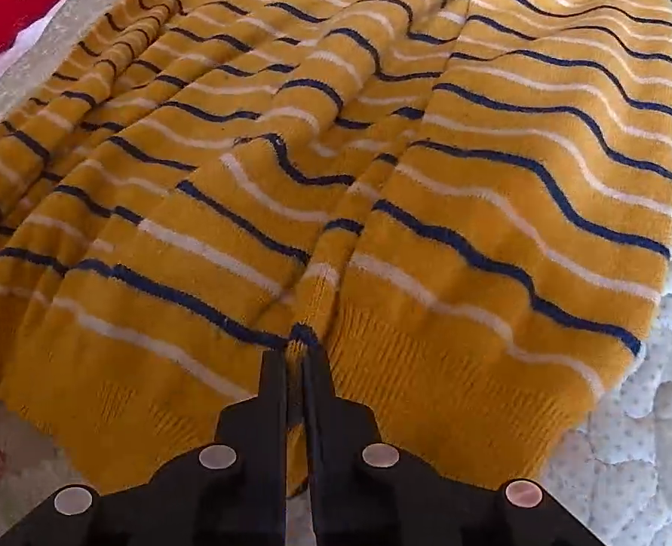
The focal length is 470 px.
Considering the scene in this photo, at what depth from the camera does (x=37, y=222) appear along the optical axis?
19.8cm

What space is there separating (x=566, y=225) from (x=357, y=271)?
0.075 m

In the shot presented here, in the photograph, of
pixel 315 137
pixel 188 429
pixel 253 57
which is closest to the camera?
pixel 188 429

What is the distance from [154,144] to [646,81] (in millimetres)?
259

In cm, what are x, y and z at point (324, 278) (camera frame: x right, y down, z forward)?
(-0.4, 0.2, 15.0)

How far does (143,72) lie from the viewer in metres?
0.291

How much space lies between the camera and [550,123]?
162 millimetres

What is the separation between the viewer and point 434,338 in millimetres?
137

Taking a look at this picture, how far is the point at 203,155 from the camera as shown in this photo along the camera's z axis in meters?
0.221

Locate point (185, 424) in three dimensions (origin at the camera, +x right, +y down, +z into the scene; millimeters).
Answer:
(-48, 50, 139)

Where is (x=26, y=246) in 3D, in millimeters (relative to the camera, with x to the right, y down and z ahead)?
(-153, -11, 193)

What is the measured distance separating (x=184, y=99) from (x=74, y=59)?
0.584 feet

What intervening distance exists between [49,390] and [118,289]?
0.178 ft

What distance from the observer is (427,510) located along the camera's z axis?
6.7 centimetres

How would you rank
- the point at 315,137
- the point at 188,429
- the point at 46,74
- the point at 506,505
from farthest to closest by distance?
the point at 46,74, the point at 315,137, the point at 188,429, the point at 506,505

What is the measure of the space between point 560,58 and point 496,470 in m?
0.182

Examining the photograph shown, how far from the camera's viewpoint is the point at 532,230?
14.6 cm

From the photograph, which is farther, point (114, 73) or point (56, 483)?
point (114, 73)

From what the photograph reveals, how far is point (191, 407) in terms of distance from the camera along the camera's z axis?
14.1cm

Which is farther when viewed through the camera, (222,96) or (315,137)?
(222,96)

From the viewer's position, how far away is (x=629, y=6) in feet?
0.685

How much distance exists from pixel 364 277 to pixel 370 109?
0.106 meters

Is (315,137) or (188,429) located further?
(315,137)
